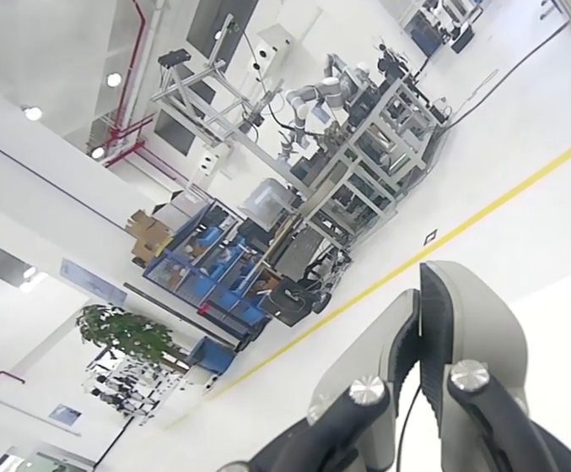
Q: Quick one: the spot at <300, 67> or the spot at <526, 242>, which is farther out from the camera?
1) the spot at <300, 67>
2) the spot at <526, 242>
A: 1) the spot at <300, 67>
Q: Can you tell how far the spot at <163, 103> is from the camera?
1) 1.5 meters
2) 4.4 meters
3) 7.8 meters
4) 2.6 meters
A: 2) 4.4 meters
Q: Camera distance of the spot at <564, 197>?
1) 1.5 meters
2) 2.2 meters
3) 3.2 meters
A: 1) 1.5 meters
Q: the depth at the spot at <322, 28>?
1) 7.0 meters
2) 10.3 meters
A: 1) 7.0 meters
